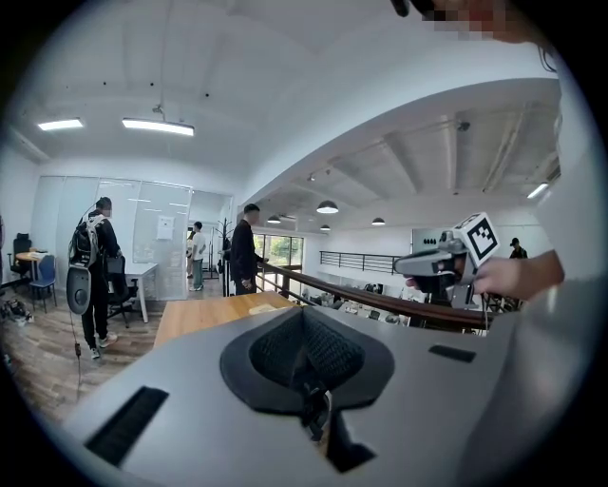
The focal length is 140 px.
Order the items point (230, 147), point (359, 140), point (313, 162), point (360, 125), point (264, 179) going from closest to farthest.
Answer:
point (360, 125)
point (359, 140)
point (313, 162)
point (264, 179)
point (230, 147)

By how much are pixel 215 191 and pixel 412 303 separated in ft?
12.200

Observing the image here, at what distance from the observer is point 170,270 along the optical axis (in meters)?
2.293

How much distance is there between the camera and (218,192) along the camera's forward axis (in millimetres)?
2920

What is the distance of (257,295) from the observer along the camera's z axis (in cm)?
131.6

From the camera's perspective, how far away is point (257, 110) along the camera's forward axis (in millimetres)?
2031

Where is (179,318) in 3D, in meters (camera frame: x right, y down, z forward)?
(-0.820, 0.522, 0.705)

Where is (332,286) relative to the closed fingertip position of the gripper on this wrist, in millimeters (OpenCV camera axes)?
(215, 302, 931)

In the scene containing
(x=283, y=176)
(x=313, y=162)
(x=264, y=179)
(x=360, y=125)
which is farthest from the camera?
(x=264, y=179)

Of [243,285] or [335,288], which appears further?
[243,285]

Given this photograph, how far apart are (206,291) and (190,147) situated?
3524 millimetres

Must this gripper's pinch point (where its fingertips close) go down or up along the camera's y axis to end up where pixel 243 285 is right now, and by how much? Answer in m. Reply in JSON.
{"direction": "down", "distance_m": 0.459}

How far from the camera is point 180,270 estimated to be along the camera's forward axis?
8.016 ft

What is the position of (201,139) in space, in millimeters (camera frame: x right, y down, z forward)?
(-2332, -2335, 2504)

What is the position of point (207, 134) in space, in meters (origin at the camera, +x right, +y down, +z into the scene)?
(-2.111, -2.347, 2.409)

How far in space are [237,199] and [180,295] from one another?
254.4 centimetres

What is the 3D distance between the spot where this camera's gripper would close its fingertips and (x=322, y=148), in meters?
1.415

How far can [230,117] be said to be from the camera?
2.086 meters

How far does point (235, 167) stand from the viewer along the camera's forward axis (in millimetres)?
3147

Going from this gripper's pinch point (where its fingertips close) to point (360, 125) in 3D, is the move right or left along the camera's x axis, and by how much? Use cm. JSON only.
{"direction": "right", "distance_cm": 42.2}

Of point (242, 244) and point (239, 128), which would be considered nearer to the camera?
point (242, 244)

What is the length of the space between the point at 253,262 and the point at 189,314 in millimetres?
872

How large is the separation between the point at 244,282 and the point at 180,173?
2.878 metres

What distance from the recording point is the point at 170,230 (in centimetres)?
230.3

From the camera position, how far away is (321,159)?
1354 mm

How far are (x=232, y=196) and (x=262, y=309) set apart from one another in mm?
3001

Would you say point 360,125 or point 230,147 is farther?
point 230,147
